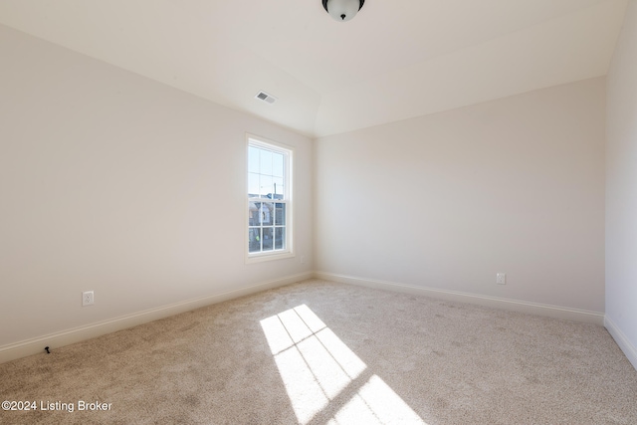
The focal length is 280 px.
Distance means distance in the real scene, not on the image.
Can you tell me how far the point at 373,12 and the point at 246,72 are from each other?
1451 mm

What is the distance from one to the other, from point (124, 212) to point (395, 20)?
9.78 feet

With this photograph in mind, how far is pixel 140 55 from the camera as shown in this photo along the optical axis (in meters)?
2.52

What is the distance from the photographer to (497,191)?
125 inches

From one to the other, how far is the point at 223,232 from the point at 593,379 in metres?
3.44

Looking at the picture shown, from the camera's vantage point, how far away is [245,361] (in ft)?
6.46

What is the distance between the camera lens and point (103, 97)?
8.05 ft

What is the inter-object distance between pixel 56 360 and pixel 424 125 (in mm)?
4305

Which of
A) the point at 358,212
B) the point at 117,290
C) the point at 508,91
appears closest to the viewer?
the point at 117,290

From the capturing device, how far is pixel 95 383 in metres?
1.71

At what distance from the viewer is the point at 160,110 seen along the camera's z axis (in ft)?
9.33

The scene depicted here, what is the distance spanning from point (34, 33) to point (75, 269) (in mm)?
1844

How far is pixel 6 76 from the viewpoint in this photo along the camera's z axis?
79.2 inches

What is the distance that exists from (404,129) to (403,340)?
273cm

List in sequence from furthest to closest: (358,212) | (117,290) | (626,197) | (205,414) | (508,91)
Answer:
(358,212)
(508,91)
(117,290)
(626,197)
(205,414)

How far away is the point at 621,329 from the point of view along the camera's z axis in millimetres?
2193

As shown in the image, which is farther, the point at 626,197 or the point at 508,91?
the point at 508,91

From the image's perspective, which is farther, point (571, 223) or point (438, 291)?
point (438, 291)

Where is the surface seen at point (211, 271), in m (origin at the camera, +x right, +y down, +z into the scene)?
(-1.26, 0.69, 3.27)

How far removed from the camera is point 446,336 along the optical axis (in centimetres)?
240

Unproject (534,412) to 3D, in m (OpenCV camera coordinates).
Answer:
(1.14, 1.05, 1.46)

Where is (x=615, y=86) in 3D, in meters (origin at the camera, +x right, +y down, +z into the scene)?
(2.55, -1.08, 2.38)

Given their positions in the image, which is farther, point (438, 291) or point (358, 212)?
point (358, 212)
